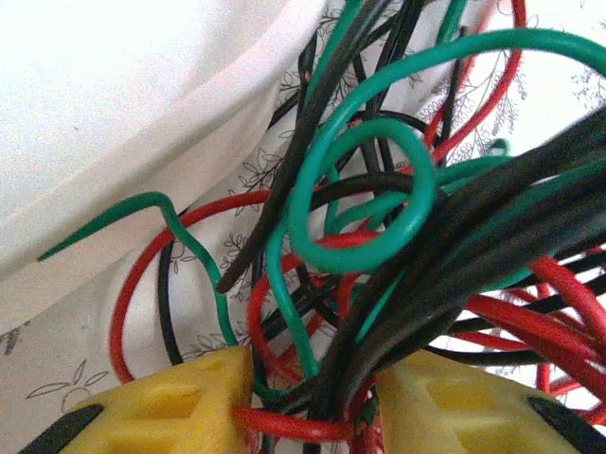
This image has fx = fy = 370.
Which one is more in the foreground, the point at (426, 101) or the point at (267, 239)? The point at (267, 239).
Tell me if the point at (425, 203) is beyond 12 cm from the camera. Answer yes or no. No.
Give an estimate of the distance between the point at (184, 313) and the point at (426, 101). About 11.2 cm.
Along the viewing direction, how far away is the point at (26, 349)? About 10.8 cm.
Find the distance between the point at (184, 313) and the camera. About 11.4 cm.
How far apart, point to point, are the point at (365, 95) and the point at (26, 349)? About 11.9 cm.
